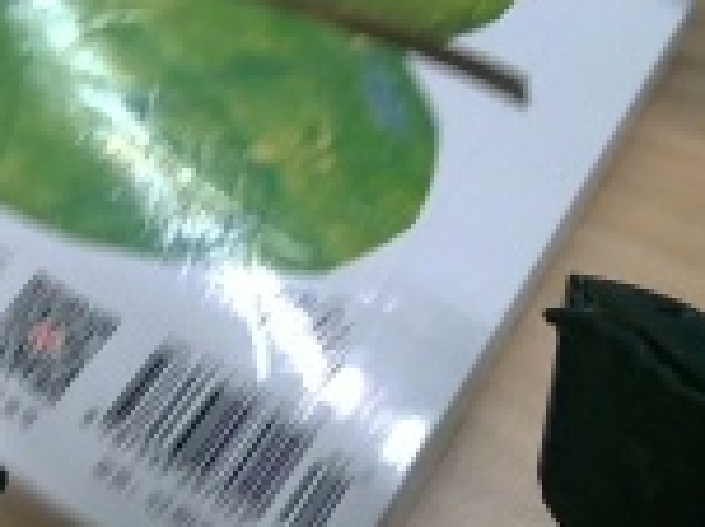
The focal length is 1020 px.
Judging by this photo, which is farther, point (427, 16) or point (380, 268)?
point (427, 16)

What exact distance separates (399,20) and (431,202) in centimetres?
3.3

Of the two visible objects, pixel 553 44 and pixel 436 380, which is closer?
pixel 436 380

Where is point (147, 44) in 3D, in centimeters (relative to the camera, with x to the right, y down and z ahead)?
(-3.2, -3.4, 15.4)

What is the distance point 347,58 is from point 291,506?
0.071 meters

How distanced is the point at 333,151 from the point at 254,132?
0.039 feet

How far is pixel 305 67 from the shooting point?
15.7 centimetres

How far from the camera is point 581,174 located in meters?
0.158

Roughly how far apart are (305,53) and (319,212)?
0.028 metres

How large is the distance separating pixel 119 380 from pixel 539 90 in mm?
79

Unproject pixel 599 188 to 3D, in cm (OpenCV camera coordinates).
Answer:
(4.0, -1.2, 17.6)

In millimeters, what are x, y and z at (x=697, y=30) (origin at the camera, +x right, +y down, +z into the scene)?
(62, -42, 200)

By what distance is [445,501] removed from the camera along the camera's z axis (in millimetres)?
141

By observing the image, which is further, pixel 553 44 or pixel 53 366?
pixel 553 44

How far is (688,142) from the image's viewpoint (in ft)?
0.602

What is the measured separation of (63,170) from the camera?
0.456 feet

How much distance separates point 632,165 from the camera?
0.180 m

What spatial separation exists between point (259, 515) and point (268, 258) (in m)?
0.036

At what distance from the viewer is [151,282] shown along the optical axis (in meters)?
0.135

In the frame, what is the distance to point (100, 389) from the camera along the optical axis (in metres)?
0.127

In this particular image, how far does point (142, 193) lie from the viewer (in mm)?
141
